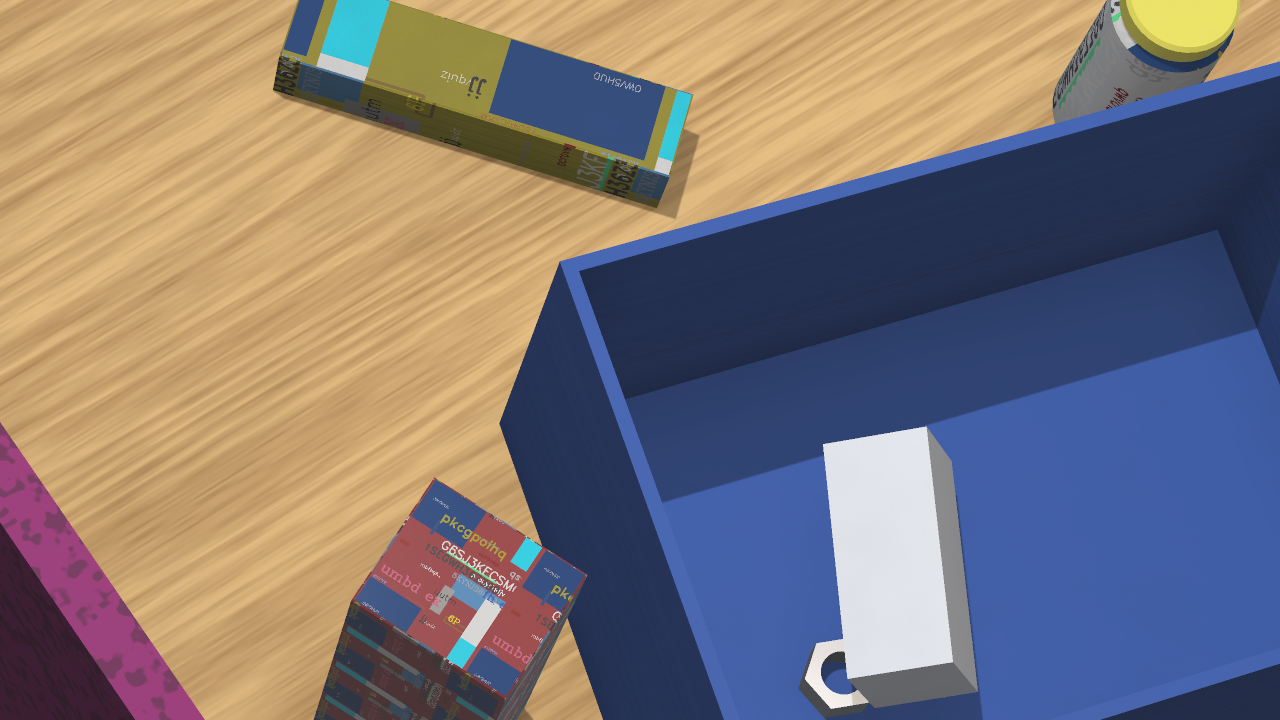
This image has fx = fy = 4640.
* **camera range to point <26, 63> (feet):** 7.3
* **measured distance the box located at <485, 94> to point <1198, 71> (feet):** 1.1
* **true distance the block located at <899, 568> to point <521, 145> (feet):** 0.9
